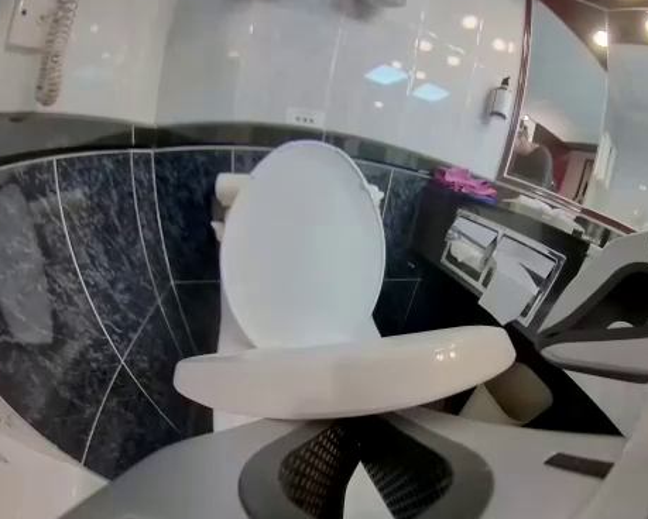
camera-to-seat at <333, 361> distance ... 7 cm
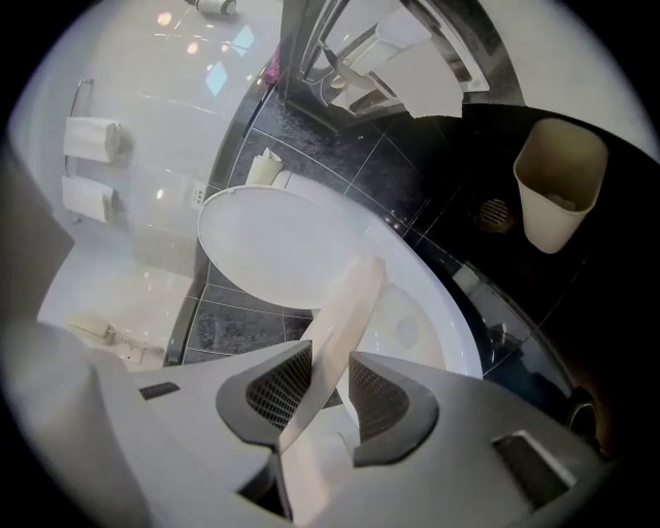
camera-to-point at <303, 235> distance ... 39 cm
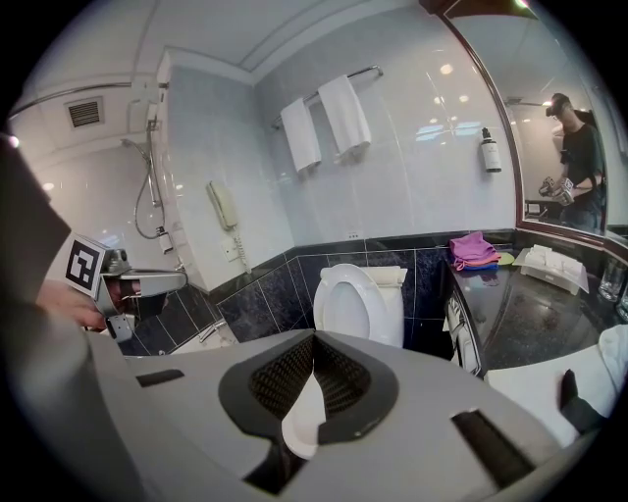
camera-to-raised seat at <321, 302> distance ... 70 cm
